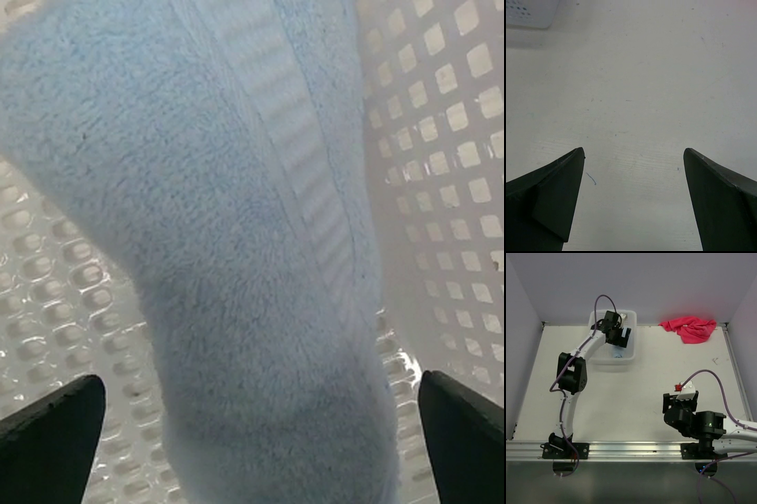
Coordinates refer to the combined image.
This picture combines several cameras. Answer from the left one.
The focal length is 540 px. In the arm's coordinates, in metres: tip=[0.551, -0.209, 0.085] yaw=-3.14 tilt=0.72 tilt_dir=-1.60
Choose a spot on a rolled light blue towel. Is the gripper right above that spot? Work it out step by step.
Rolled light blue towel: at (229, 259)
Where the gripper would land: (262, 379)
Error right in the picture ≈ -0.007 m
Error up in the picture ≈ 0.035 m
Picture right, in the arm's axes = (cos(yaw), sin(yaw)) = (cos(-3.14), sin(-3.14)) = (-1.000, -0.002)
Picture up, in the arm's axes = (-sin(yaw), cos(yaw)) = (0.002, -1.000)
Move = error right * picture right + error up * picture up = -0.007 * (-1.000, -0.002) + 0.035 * (0.002, -1.000) = (0.007, -0.035) m
Goal = tip + move = (0.551, -0.209) + (0.007, -0.035) = (0.558, -0.244) m
Distance to move = sqrt(0.007^2 + (-0.035)^2) = 0.036 m
Lined up (within 0.02 m)? 0.036 >= 0.02, so no
